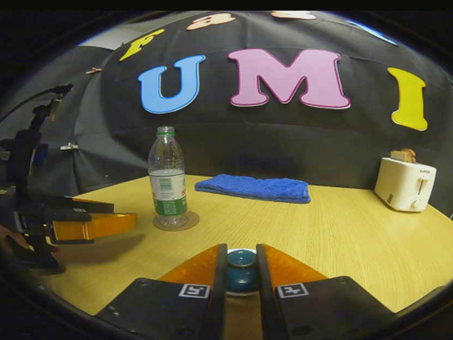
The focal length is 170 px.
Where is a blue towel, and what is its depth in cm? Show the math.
Location: (279, 190)
Edge pixels: (196, 183), (308, 191)
Size in the image = √((308 − 196)² + (191 − 183)²) = 112 px
True size ≈ 32.1 cm
Depth = focal length × true size / size in the image = 170 × 32.1 / 112 = 48.7 cm
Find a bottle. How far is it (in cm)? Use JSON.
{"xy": [165, 166], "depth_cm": 23.2}
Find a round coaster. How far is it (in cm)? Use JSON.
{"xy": [192, 215], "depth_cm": 34.0}
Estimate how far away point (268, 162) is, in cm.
54.2
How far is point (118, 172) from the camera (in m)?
0.639
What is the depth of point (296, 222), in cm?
31.5
